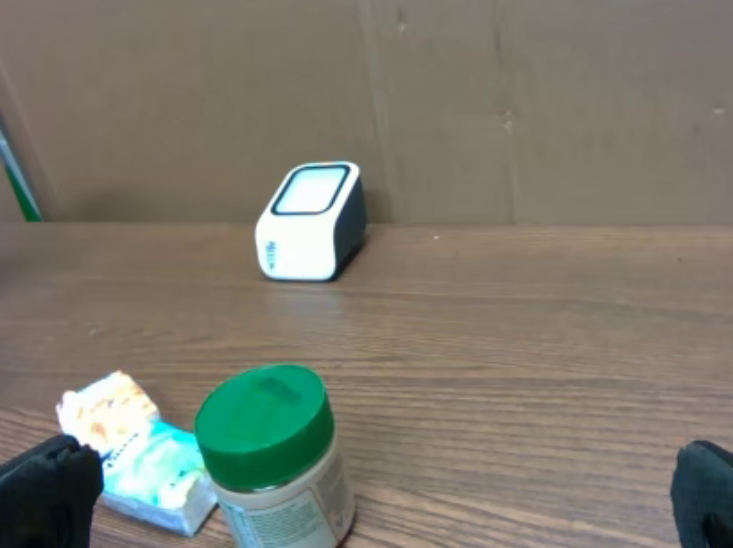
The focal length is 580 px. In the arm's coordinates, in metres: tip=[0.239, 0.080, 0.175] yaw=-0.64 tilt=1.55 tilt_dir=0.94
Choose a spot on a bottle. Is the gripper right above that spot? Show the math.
Bottle: pixel (264, 421)
Where the gripper would land: below the picture
Offset right in the picture ≈ -0.079 m
Offset up in the picture ≈ 0.142 m
Picture right, in the arm's axes = (cos(yaw), sin(yaw)) = (cos(-0.64), sin(-0.64)) = (0.802, -0.597)
Picture up, in the arm's axes = (-sin(yaw), cos(yaw)) = (0.597, 0.802)
Move = offset right × picture right + offset up × picture up = -0.079 × (0.802, -0.597) + 0.142 × (0.597, 0.802) = (0.021, 0.161) m
New position = tip + move = (0.239, 0.080) + (0.021, 0.161) = (0.260, 0.241) m
Length of the move = √(0.021² + 0.161²) = 0.162 m
Lined up (within 0.02 m)? 0.162 ≥ 0.02, so no
